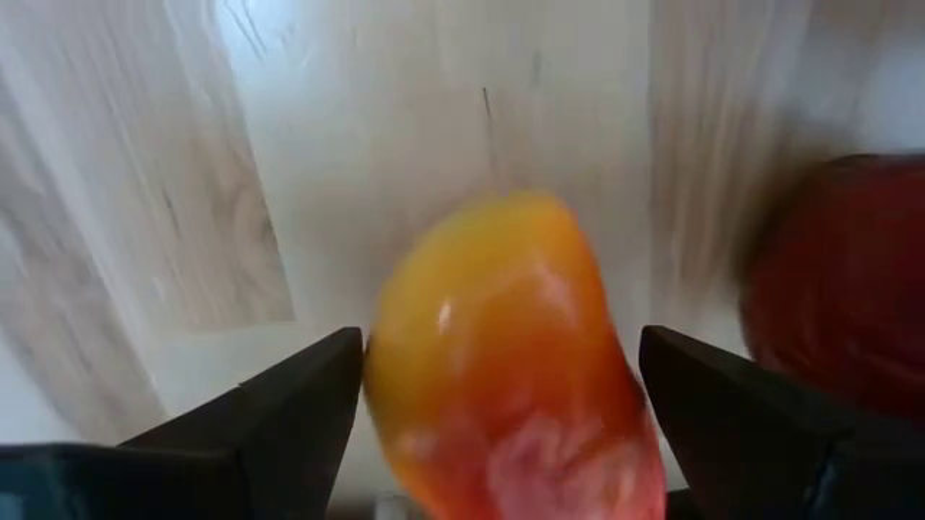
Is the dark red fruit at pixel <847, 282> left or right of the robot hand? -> Right.
